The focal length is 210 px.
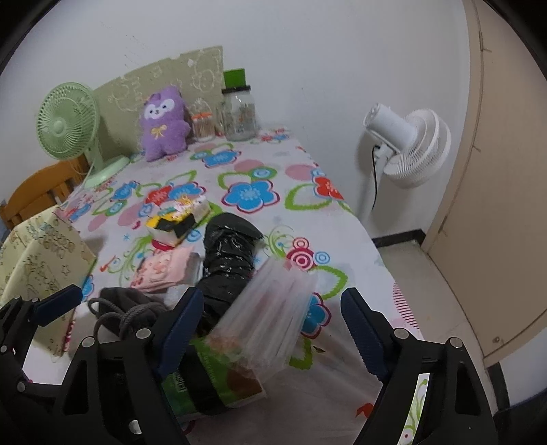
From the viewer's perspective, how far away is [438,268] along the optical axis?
0.963 m

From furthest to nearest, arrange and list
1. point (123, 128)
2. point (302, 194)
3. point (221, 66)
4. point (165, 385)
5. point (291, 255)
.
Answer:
point (123, 128), point (221, 66), point (302, 194), point (291, 255), point (165, 385)

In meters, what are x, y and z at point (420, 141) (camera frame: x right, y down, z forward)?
(0.419, -0.262, 0.443)

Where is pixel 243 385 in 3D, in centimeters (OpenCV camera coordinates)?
(-1.7, 9.1, 10.2)

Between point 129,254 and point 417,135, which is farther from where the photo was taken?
point 417,135

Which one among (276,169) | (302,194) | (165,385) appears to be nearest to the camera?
(165,385)

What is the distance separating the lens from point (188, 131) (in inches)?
18.98

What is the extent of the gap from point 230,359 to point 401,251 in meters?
1.287

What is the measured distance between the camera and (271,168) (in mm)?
355

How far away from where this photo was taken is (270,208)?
0.270 meters

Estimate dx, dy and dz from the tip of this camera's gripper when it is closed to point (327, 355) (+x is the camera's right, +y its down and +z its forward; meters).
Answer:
(0.040, 0.053, 0.005)

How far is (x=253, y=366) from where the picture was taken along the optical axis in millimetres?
111

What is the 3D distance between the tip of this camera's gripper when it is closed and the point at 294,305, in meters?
0.027

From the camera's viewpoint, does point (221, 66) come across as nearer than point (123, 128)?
Yes

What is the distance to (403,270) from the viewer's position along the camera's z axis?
1011mm

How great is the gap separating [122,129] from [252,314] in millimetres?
724

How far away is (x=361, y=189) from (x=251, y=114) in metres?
0.572

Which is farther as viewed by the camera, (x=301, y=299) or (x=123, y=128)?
(x=123, y=128)

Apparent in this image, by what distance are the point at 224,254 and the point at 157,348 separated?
11.9 centimetres

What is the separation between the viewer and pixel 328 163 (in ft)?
2.367

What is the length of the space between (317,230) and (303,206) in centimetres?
4.8

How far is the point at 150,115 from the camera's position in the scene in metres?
0.427

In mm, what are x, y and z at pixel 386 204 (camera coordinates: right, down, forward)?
(556, -147, 908)

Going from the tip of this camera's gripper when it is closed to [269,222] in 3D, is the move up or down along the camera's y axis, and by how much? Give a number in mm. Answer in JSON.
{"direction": "up", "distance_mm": 51}

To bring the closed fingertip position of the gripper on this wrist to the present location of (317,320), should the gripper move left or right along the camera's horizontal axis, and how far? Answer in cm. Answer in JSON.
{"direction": "right", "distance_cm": 3.5}

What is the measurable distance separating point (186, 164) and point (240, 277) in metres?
0.342

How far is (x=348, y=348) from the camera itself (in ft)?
0.445
